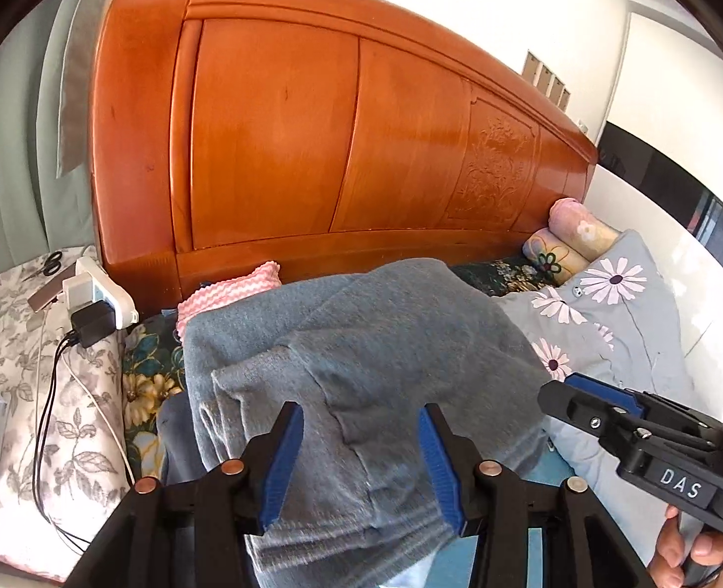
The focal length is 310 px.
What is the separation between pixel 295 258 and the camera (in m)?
0.577

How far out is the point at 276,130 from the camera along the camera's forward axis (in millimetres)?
397

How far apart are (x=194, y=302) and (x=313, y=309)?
0.389 meters

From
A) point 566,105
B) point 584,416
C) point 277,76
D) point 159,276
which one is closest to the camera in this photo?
point 584,416

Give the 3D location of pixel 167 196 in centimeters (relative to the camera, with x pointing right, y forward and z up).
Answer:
(-28.7, 37.3, 15.4)

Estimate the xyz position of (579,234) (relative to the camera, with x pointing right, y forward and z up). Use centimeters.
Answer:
(73.9, 83.6, 22.5)

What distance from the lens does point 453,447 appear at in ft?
0.274

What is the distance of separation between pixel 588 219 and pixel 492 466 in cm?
110.7

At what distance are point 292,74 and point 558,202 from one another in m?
0.980

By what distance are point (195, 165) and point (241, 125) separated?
0.283ft

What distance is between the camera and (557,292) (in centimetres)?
74.0

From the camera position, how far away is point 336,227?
0.578 m

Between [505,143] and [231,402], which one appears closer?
[231,402]

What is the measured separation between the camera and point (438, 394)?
0.550 feet

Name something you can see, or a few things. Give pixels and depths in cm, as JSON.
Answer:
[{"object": "folded grey fleece cloth", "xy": [352, 356], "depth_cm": 16.2}, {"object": "tall orange wooden headboard", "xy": [302, 127], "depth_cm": 41.5}]

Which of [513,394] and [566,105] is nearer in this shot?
[513,394]

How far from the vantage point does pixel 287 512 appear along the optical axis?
103mm

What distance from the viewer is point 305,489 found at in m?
0.112
